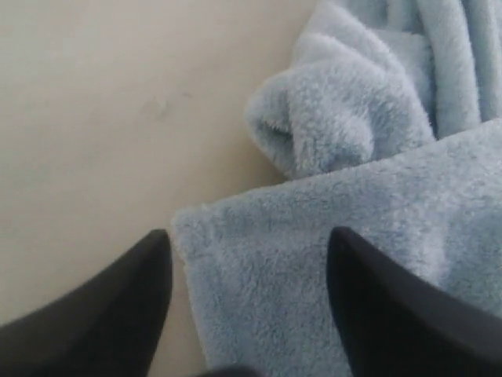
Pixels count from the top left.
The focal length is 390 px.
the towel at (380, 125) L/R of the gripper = right
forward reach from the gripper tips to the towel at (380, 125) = 0.054 meters
